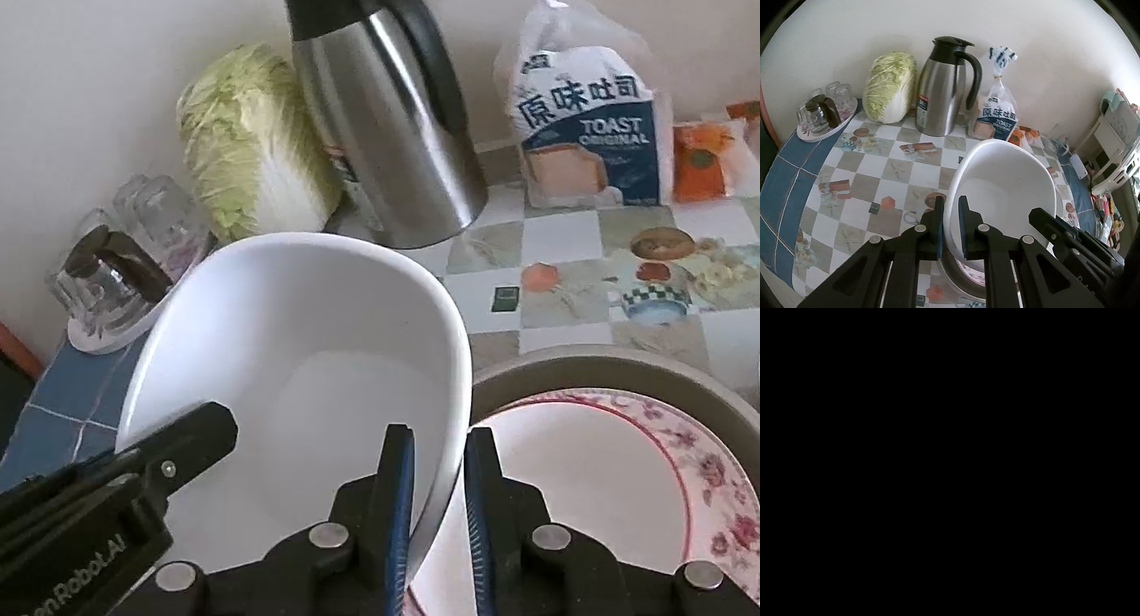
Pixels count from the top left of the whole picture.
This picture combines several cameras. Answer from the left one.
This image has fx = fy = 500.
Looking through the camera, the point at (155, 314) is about 55 centimetres away.
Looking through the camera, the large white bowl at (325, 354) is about 18 centimetres away.
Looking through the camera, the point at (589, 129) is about 34 centimetres away.
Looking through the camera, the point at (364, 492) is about 10 centimetres away.
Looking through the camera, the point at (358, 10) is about 33 centimetres away.
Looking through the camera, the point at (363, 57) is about 35 centimetres away.
